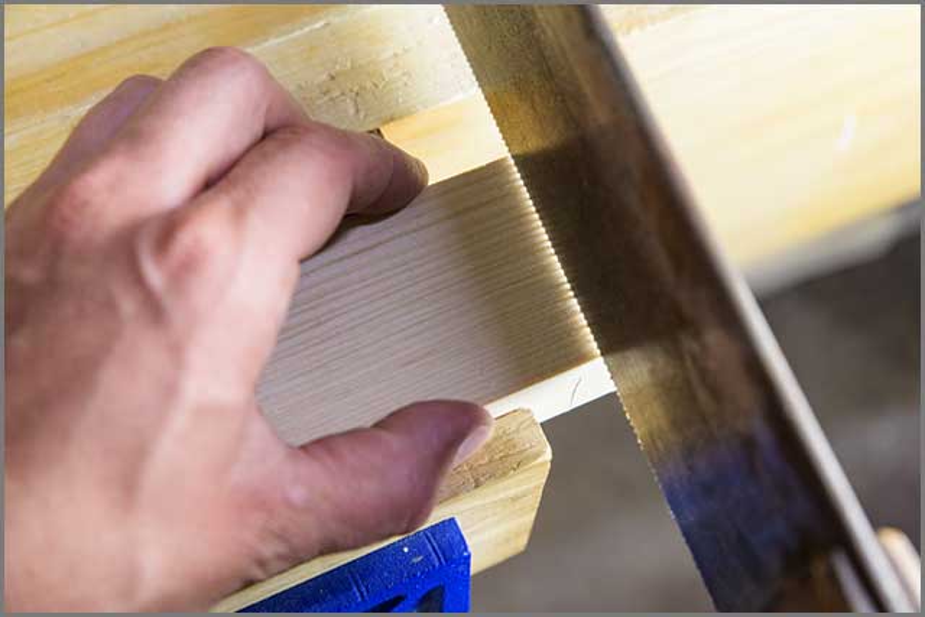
Guess how far the wood plank seen at x=431, y=315 is from the lens. Answer in cm. Write numbers in words.
Forty-five centimetres
I'm curious how wide the wood plank seen at x=431, y=315 is. Answer in cm. Write numbers in words.
Five centimetres
